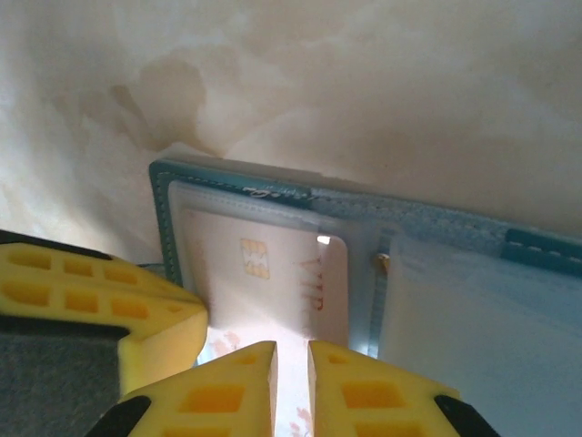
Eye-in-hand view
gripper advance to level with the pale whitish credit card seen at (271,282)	15 millimeters.
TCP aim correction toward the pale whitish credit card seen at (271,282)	Left 6 millimeters and up 13 millimeters.
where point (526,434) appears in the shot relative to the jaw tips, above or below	Below.
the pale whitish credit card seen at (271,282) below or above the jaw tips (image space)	Above.
